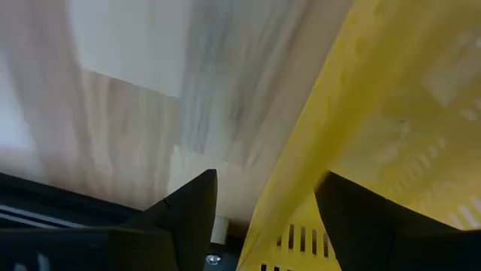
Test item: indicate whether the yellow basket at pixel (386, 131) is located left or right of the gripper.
Right.
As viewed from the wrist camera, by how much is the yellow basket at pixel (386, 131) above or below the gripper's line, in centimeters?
Up by 2.3 cm.
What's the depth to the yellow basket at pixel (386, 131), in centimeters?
~10.3 cm.
